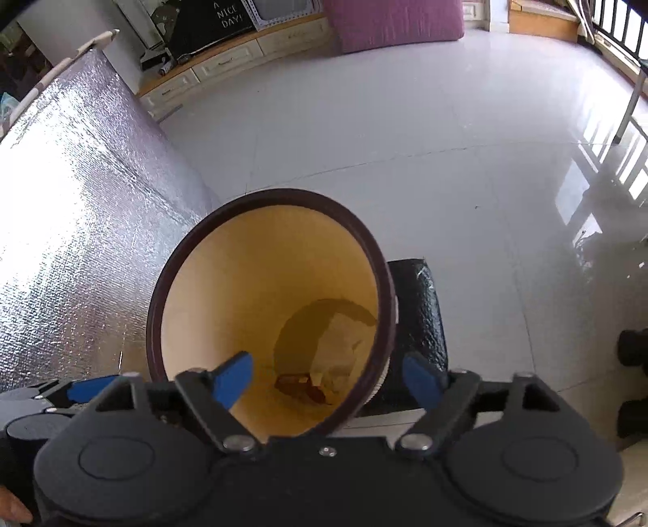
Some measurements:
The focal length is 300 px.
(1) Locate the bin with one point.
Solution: 194,259
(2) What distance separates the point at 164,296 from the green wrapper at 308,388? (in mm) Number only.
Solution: No green wrapper visible.
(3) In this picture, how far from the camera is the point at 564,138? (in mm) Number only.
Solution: 784
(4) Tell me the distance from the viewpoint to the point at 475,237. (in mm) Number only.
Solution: 748
